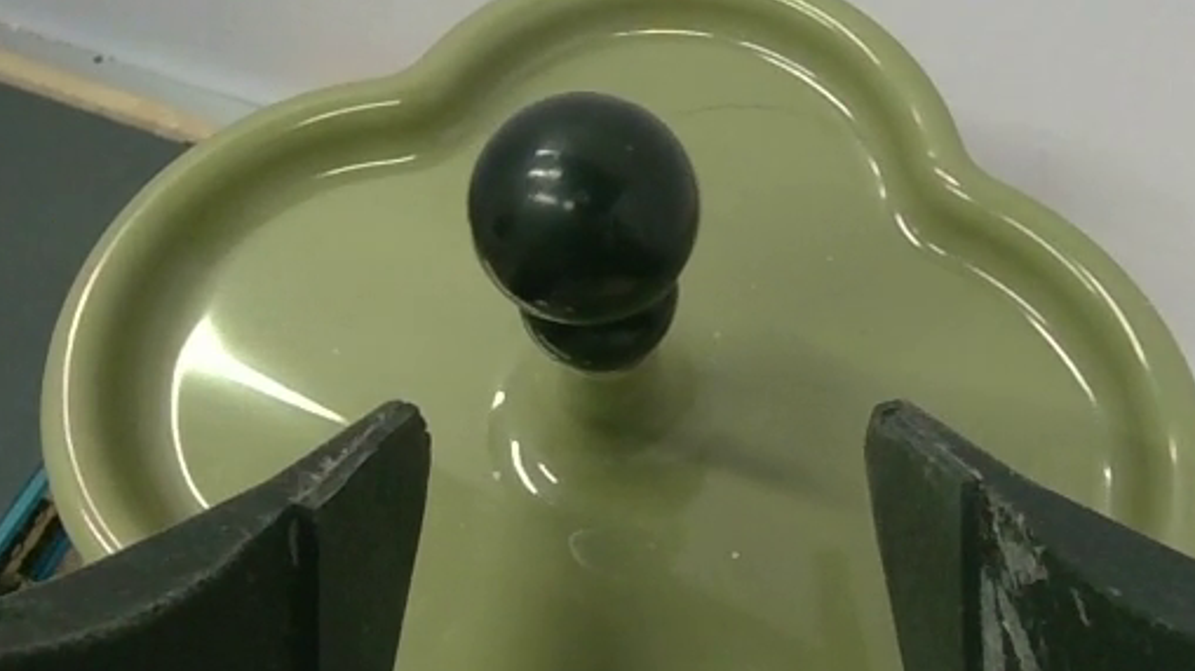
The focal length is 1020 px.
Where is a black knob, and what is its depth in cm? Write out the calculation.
Location: (578, 198)
Opposite edges: (468, 196), (687, 258)
Size in pixels = √((687 − 468)² + (258 − 196)²) = 228 px
Physical size ≈ 3.0 cm
Depth = focal length × physical size ÷ size in pixels = 1020 × 3.0 ÷ 228 = 13.4 cm
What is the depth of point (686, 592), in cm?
17.3
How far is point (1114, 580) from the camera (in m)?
0.077
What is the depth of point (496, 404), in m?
0.187
